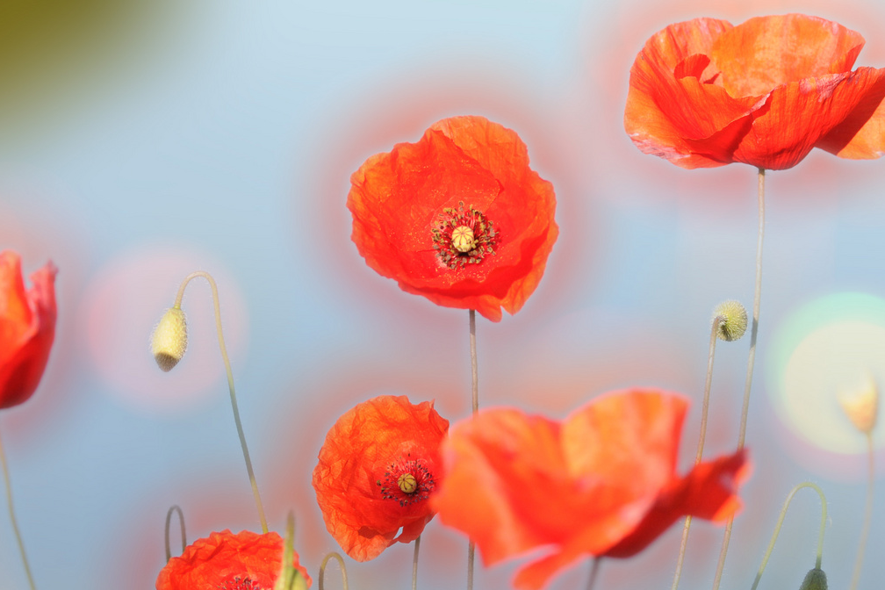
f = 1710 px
**Question:** camera to point 742,40 distance pls
**Answer:** Approx. 50.3 cm.

**Question:** distance camera point 705,498
**Answer:** Approx. 38.9 cm.

**Question:** What's the camera depth reading for the red poppy flower seen at 579,480?
**Answer:** Approx. 36.9 cm.

**Question:** Which is nearer to us in this shot, point 593,447 or point 656,65?
**Answer:** Point 593,447.

